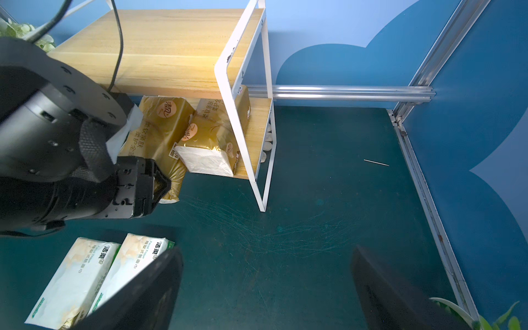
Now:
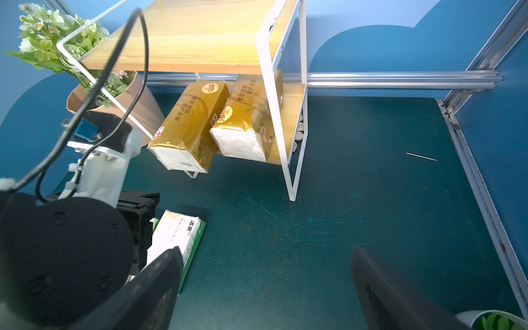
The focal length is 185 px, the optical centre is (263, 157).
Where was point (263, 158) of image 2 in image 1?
[231, 174]
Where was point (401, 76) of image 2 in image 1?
[357, 90]
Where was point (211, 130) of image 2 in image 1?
[175, 148]
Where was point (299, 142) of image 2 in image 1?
[268, 152]
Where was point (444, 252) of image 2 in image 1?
[396, 248]
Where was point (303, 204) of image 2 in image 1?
[273, 214]
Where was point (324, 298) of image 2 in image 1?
[295, 306]
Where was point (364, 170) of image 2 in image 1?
[328, 177]
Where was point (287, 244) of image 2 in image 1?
[259, 255]
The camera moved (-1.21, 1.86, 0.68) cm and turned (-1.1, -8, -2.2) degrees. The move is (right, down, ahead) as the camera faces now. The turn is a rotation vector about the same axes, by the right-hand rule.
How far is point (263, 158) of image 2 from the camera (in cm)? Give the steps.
Match in image 1: (231, 174)
Lens distortion: small
Without the rotation = (231, 174) rotated by (1.1, 8, 2.2) degrees = (257, 169)
Parallax in y = 169 - 158 = 11 px
Pixels from centre = 169 - 157 = 12 px
Depth = (focal length × move down - pixels from centre × move ahead) / parallax = (185 × 1.86 - 12 × 0.68) / 11 = (344.1 - 8.16) / 11 = 335.94 / 11 = 30.5 cm
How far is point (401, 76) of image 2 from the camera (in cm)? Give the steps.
Match in image 1: (357, 90)
Lens distortion: small, but non-square pixels can throw off triangulation
Depth by eye ≈ 51.1 cm
